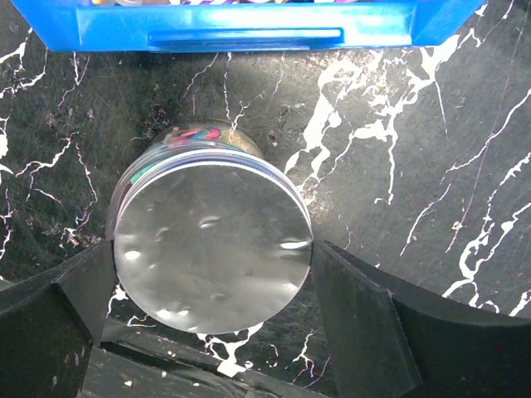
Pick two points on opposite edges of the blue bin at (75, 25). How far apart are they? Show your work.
Actual span ≈ 15.0 cm
Opposite edges: (31, 26), (460, 26)
Span in the image = 460 − 31 = 429 px
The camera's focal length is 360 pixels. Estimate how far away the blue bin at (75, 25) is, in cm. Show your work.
Depth = focal length × actual span / span in the image = 360 × 15.0 / 429 = 12.6 cm
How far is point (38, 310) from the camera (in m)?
0.084
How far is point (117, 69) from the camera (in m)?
0.192
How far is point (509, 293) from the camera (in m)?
0.245
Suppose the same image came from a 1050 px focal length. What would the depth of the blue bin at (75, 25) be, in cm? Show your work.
Depth = focal length × actual span / span in the image = 1050 × 15.0 / 429 = 36.7 cm
